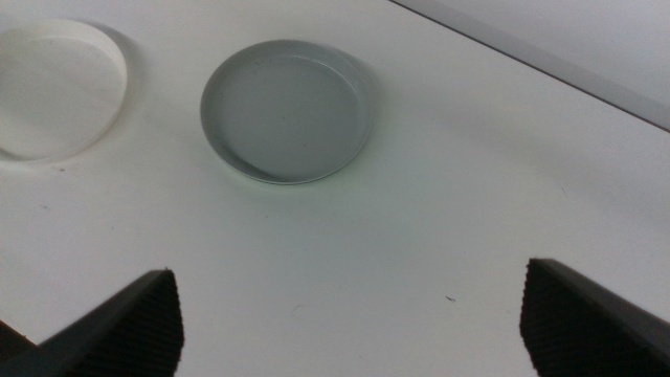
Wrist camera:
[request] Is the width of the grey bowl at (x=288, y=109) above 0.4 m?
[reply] no
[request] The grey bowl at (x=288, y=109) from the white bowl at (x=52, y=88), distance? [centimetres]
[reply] 25.5
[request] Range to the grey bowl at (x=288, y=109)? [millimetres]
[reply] 524
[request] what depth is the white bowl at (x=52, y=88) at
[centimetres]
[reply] 51.6
